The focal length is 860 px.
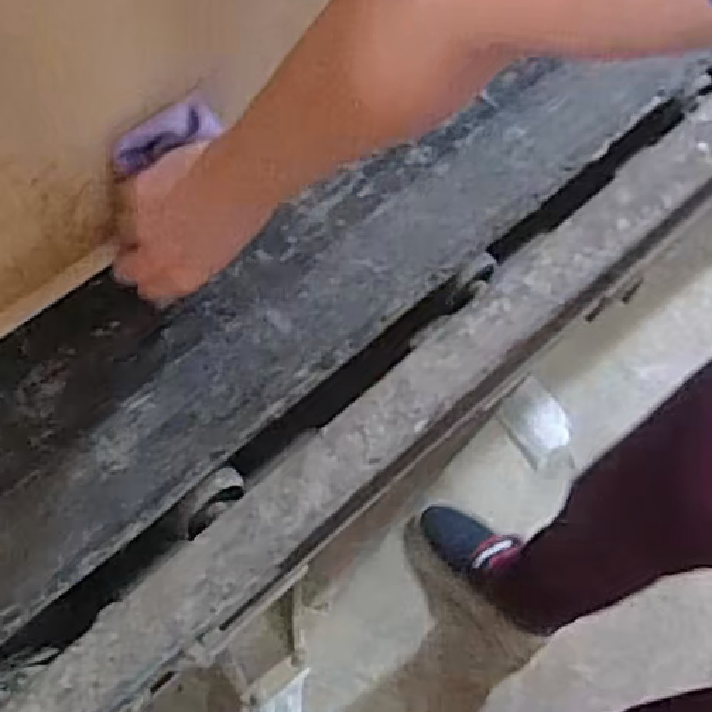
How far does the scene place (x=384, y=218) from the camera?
656mm

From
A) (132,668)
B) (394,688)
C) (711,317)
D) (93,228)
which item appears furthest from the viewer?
(711,317)

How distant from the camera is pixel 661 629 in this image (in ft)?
3.98

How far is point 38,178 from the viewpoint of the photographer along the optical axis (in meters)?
0.51

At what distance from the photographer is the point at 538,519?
129.8cm

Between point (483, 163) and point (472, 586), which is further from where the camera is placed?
point (472, 586)

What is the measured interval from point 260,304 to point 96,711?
11.59 inches

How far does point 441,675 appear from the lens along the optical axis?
1.19m

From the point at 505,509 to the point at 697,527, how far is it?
0.56 m

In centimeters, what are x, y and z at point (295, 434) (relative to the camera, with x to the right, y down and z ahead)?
(-4.9, 6.4, 68.8)

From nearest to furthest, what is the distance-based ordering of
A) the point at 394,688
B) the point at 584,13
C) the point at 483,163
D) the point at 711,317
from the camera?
the point at 584,13 → the point at 483,163 → the point at 394,688 → the point at 711,317

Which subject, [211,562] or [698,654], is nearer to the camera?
[211,562]

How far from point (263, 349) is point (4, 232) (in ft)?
0.61

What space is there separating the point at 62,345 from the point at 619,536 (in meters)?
0.55

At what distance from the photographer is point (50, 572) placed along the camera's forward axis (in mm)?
528

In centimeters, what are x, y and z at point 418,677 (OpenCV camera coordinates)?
(8.7, 45.0, 118.4)

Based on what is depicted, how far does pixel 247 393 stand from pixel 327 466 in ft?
0.24

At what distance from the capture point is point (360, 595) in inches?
47.63

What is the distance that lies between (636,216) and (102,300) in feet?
1.33

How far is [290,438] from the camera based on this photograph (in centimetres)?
68.7

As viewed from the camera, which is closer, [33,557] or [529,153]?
[33,557]

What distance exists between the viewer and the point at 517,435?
1345 mm

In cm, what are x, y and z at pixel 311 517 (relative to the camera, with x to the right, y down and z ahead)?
(-3.0, 10.8, 56.6)
